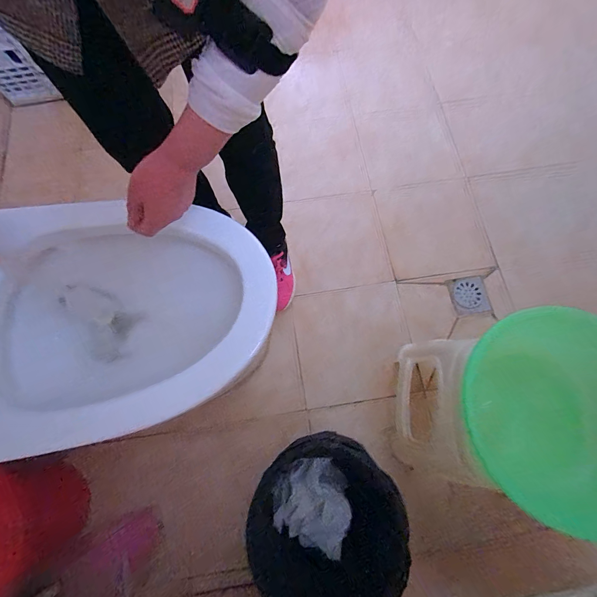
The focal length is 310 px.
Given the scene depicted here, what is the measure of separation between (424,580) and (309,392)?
410 mm

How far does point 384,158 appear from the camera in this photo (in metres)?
1.010

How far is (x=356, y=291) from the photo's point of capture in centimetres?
87.2

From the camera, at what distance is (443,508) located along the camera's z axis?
644 mm

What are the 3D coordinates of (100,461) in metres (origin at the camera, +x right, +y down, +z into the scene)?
(-0.464, 0.381, 0.720)

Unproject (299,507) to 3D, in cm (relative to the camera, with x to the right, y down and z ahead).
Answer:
(0.1, 41.2, 60.6)

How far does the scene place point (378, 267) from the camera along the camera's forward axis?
0.873m

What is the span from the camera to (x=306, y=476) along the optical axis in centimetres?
60.7

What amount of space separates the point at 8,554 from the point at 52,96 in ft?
4.327

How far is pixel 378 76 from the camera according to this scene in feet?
3.634

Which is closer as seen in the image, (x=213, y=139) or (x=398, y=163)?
(x=213, y=139)

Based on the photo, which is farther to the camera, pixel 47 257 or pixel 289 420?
pixel 289 420

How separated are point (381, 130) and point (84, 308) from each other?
1025 mm

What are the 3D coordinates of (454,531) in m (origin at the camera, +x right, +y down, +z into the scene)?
(0.313, 0.468, 0.618)

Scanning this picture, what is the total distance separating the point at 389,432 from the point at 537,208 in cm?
92.6

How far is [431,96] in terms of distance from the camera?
1072 millimetres

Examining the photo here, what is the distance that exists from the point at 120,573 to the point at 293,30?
0.931m

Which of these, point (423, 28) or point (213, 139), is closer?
point (213, 139)

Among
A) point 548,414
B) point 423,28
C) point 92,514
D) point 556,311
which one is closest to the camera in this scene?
point 556,311

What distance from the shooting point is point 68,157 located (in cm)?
99.4

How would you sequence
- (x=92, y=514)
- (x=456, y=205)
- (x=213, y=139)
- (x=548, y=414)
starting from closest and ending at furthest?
(x=213, y=139), (x=548, y=414), (x=92, y=514), (x=456, y=205)

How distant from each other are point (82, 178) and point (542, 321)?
127.9 centimetres

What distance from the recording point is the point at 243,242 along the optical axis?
473 millimetres
